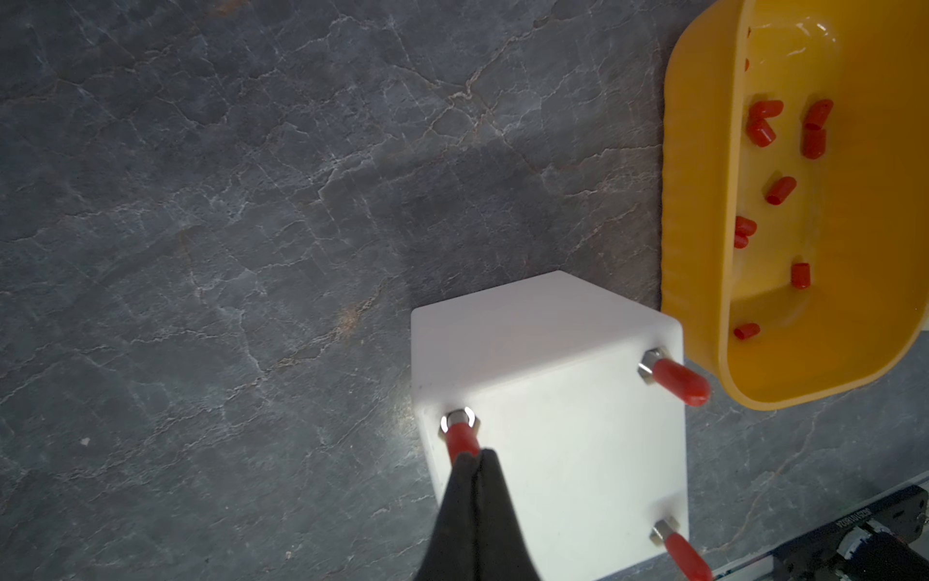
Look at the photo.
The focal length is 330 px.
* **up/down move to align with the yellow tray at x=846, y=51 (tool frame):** 12.2 cm up
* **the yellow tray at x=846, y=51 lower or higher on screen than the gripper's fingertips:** higher
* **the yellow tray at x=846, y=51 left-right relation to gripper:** right
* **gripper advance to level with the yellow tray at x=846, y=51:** 20.5 cm
